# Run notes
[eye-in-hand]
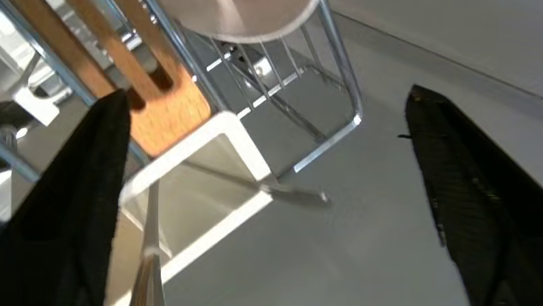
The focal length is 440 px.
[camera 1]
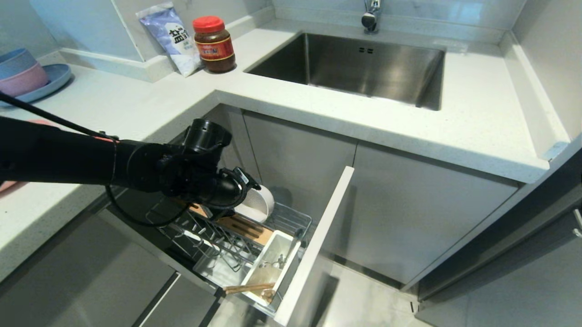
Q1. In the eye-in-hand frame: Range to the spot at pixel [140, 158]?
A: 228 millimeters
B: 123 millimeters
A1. A

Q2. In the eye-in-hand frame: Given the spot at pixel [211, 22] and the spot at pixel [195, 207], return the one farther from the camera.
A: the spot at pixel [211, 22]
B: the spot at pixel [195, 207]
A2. B

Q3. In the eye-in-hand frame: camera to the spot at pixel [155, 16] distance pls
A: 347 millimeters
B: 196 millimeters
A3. B

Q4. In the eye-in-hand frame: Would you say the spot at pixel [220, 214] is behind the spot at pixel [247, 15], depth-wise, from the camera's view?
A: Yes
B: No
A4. A

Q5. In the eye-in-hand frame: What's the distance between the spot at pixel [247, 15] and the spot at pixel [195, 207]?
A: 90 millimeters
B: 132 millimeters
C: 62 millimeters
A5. B

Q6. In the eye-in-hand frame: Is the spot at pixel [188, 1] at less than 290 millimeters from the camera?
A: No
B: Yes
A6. B

